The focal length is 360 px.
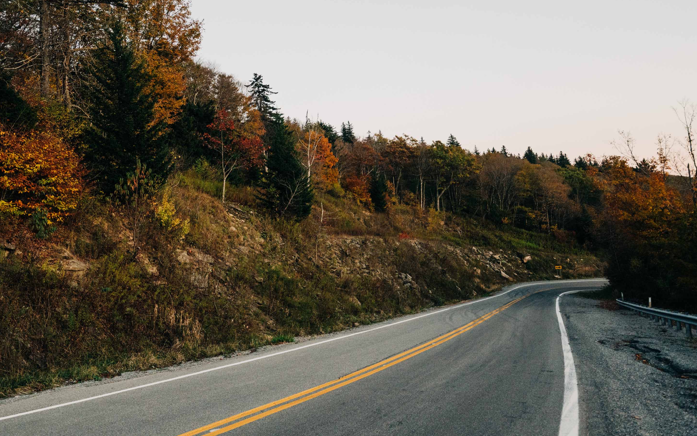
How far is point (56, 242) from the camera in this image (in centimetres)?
1080

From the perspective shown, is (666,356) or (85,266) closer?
(666,356)

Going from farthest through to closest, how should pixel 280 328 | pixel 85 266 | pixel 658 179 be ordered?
pixel 658 179
pixel 280 328
pixel 85 266

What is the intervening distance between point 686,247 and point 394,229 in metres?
25.6

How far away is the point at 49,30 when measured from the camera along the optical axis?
1781 cm

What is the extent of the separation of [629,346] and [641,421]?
235 inches

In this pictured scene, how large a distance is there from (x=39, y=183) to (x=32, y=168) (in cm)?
59

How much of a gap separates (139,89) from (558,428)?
17.3 metres

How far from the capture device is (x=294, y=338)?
1178cm

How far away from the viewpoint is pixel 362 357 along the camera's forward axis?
27.6 feet

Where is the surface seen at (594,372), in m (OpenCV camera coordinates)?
(4.62, 2.89, 6.70)

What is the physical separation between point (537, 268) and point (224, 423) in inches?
2174

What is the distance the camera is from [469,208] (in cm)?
6535

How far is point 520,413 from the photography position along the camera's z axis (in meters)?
4.81

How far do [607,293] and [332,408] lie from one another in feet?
117

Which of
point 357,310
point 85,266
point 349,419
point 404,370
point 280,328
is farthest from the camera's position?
point 357,310

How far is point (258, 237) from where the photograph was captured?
1964 centimetres

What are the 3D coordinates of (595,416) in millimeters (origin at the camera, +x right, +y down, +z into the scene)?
(3211, 2573, 4628)

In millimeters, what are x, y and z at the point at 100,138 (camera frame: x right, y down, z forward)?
(-9575, -3060, 13983)

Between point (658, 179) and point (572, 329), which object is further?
point (658, 179)

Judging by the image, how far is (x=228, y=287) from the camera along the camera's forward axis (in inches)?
556

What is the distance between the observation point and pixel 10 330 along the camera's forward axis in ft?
26.7

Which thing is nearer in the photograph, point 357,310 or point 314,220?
point 357,310
